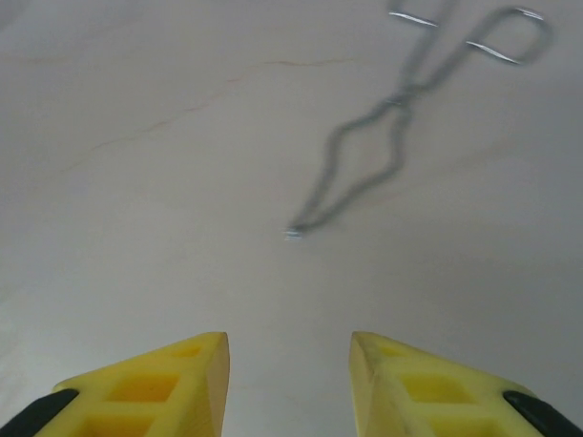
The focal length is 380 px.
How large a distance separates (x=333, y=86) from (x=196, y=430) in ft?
0.755

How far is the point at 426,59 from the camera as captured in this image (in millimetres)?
251

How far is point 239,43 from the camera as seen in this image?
27.8 cm

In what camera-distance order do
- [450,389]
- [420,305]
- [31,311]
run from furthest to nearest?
[31,311], [420,305], [450,389]

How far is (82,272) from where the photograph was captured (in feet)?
0.728

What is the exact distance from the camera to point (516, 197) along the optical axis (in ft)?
0.685

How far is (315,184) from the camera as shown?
22.6 cm

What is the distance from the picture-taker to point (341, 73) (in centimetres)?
25.6

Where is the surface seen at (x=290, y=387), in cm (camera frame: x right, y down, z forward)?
(0.0, 8.4, 18.5)

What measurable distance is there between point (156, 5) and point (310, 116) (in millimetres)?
177

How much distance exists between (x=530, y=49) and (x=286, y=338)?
240 mm

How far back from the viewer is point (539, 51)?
0.801ft

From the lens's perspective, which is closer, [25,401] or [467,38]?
[25,401]

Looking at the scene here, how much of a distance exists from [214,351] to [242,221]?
147 mm

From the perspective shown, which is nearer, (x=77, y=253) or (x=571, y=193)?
(x=571, y=193)

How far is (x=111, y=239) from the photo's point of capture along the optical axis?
228mm

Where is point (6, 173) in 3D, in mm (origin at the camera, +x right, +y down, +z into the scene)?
(-200, -32, 257)

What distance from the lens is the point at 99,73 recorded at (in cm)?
28.3

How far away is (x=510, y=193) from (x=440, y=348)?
0.315 ft

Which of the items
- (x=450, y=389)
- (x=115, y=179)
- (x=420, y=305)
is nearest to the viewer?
(x=450, y=389)

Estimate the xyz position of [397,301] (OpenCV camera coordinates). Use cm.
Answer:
(5.5, 4.3, 19.5)

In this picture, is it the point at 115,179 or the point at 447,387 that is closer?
the point at 447,387

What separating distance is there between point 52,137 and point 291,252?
0.643 feet
